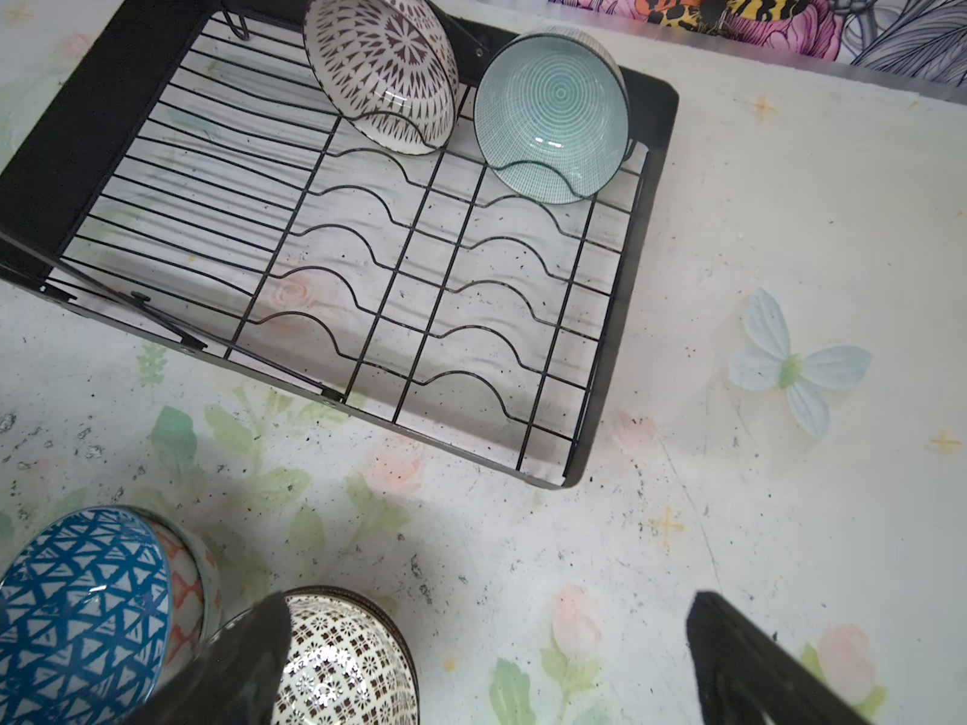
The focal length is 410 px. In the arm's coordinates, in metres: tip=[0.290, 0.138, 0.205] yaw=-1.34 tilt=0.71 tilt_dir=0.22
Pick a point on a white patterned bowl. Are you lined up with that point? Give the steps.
White patterned bowl: pixel (381, 68)
Going straight down, the gripper lands at: (485, 532)
Offset right in the picture ≈ -0.082 m
Offset up in the picture ≈ 0.334 m
Picture right, in the arm's axes = (cos(yaw), sin(yaw)) = (cos(-1.34), sin(-1.34)) = (0.229, -0.973)
Picture up, in the arm's axes = (-sin(yaw), cos(yaw)) = (0.973, 0.229)
Move = offset right × picture right + offset up × picture up = -0.082 × (0.229, -0.973) + 0.334 × (0.973, 0.229) = (0.306, 0.156) m
Goal = tip + move = (0.290, 0.138) + (0.306, 0.156) = (0.596, 0.294) m
Length of the move = √(0.306² + 0.156²) = 0.343 m
Lined up (within 0.02 m)? 0.343 ≥ 0.02, so no
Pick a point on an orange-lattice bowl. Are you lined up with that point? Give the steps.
Orange-lattice bowl: pixel (192, 583)
Going straight down, the gripper lands at: (485, 532)
Offset right in the picture ≈ -0.157 m
Offset up in the picture ≈ -0.017 m
Picture right, in the arm's axes = (cos(yaw), sin(yaw)) = (cos(-1.34), sin(-1.34)) = (0.229, -0.973)
Picture up, in the arm's axes = (-sin(yaw), cos(yaw)) = (0.973, 0.229)
Move = offset right × picture right + offset up × picture up = -0.157 × (0.229, -0.973) + (-0.017) × (0.973, 0.229) = (-0.052, 0.149) m
Goal = tip + move = (0.290, 0.138) + (-0.052, 0.149) = (0.238, 0.287) m
Length of the move = √((-0.052)² + 0.149²) = 0.158 m
Lined up (within 0.02 m)? 0.158 ≥ 0.02, so no
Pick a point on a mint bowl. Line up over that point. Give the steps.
Mint bowl: pixel (550, 113)
Going straight down, the gripper lands at: (485, 532)
Offset right in the picture ≈ 0.049 m
Offset up in the picture ≈ 0.277 m
Picture right, in the arm's axes = (cos(yaw), sin(yaw)) = (cos(-1.34), sin(-1.34)) = (0.229, -0.973)
Picture up, in the arm's axes = (-sin(yaw), cos(yaw)) = (0.973, 0.229)
Move = offset right × picture right + offset up × picture up = 0.049 × (0.229, -0.973) + 0.277 × (0.973, 0.229) = (0.281, 0.016) m
Goal = tip + move = (0.290, 0.138) + (0.281, 0.016) = (0.571, 0.154) m
Length of the move = √(0.281² + 0.016²) = 0.281 m
Lined up already (within 0.02 m)? 0.281 ≥ 0.02, so no
